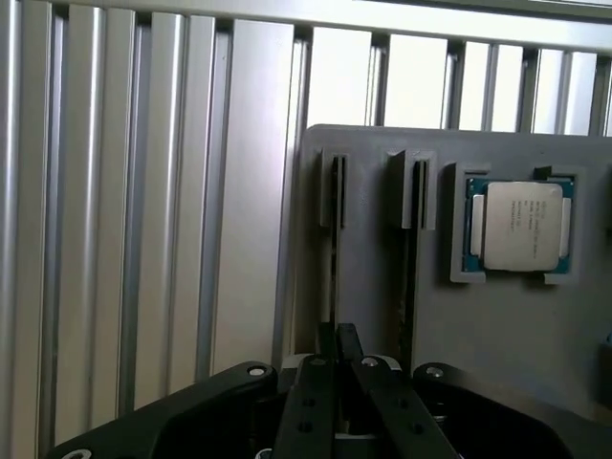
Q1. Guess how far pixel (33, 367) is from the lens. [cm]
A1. 19.5

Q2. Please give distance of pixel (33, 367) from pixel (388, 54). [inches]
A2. 9.8

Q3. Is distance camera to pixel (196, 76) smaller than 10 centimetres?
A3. nope

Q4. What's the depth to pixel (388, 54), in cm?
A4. 19.7

